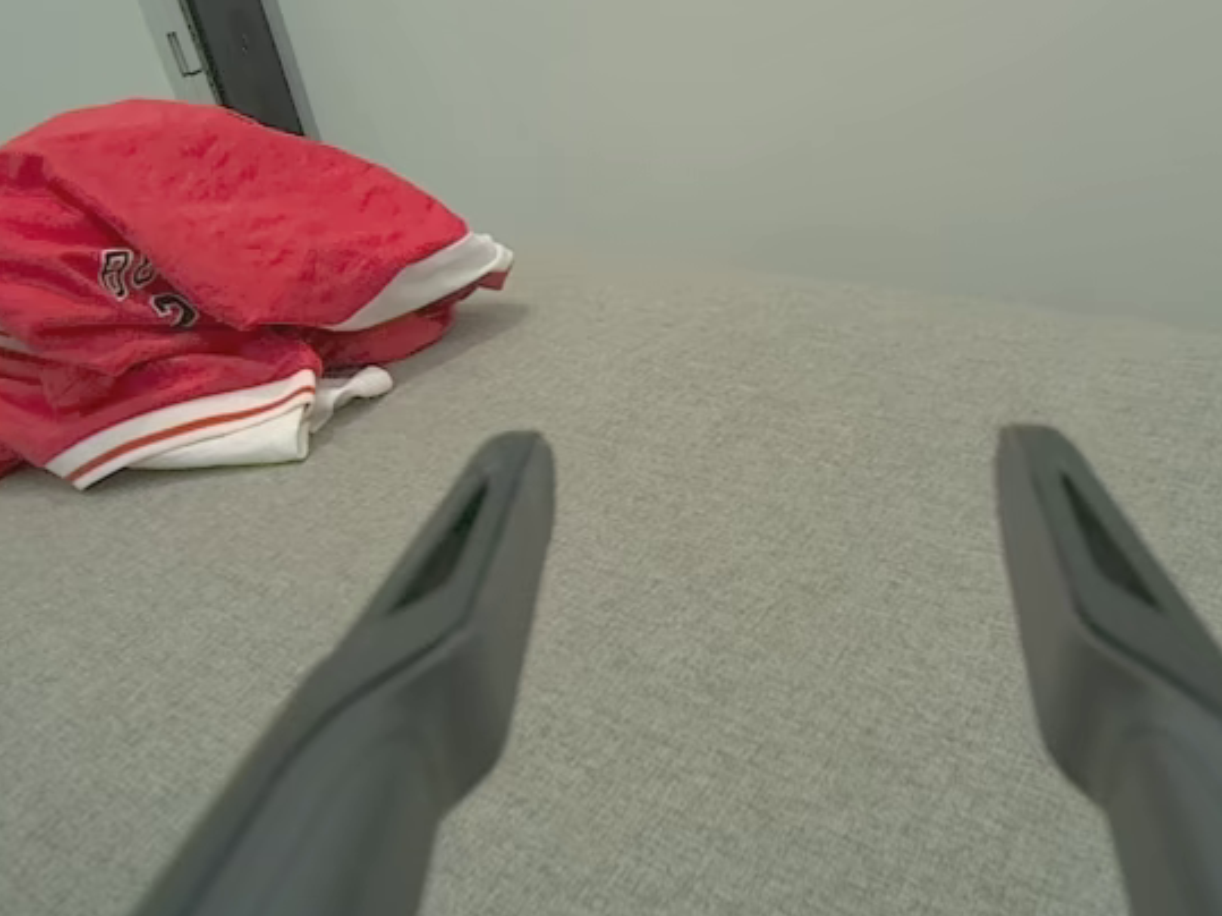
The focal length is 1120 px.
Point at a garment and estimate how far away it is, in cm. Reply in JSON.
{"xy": [180, 289], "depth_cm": 41.9}
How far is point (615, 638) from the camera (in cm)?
31.0
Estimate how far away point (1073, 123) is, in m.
0.715
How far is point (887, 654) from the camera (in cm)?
28.9
